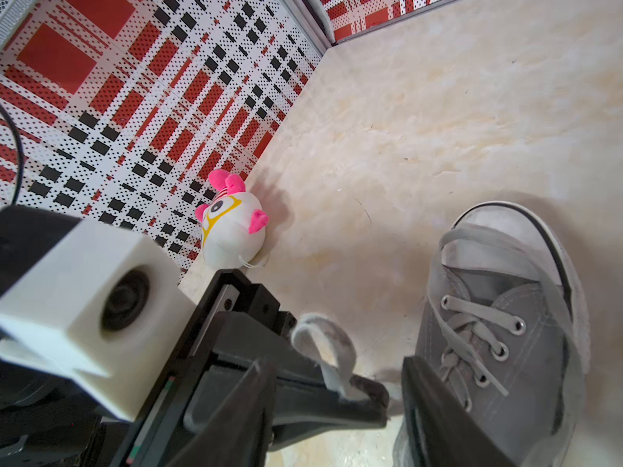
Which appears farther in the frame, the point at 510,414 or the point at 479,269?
the point at 479,269

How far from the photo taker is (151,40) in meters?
0.524

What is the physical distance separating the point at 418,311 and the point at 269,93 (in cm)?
62.5

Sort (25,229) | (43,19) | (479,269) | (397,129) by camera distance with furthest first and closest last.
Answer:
(43,19) > (397,129) > (479,269) > (25,229)

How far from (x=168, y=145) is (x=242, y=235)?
33.8 centimetres

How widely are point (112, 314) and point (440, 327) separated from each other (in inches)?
6.45

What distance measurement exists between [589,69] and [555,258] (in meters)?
0.180

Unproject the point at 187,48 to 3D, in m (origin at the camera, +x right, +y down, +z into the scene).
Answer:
(-0.251, -0.353, 0.555)

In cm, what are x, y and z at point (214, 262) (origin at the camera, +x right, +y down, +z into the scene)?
(-14.3, 4.0, 41.0)

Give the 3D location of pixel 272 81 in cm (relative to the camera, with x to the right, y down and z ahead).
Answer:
(-9.4, -35.5, 65.7)

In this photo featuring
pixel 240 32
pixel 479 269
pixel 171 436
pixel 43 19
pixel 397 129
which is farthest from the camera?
pixel 240 32

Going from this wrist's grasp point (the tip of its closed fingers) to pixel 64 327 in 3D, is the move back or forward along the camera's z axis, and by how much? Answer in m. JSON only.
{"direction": "back", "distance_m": 0.025}

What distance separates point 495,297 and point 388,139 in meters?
0.245

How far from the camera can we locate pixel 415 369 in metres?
0.087

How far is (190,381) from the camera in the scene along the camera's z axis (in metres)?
0.121

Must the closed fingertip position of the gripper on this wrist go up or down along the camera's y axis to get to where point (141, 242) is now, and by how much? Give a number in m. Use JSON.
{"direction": "up", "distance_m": 0.047}

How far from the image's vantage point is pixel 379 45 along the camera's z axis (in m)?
0.473

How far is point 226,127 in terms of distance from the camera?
637mm

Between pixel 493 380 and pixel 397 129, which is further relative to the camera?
pixel 397 129

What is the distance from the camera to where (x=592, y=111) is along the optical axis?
0.183m

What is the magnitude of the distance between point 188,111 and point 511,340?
662mm

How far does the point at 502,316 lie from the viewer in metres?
0.137

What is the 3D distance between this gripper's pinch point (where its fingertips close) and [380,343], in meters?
0.148

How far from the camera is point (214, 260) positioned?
0.407 meters

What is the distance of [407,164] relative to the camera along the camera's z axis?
0.295 metres

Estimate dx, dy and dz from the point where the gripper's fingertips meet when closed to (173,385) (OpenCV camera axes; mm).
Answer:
(-71, 14, 29)

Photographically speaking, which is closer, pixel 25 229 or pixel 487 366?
pixel 25 229
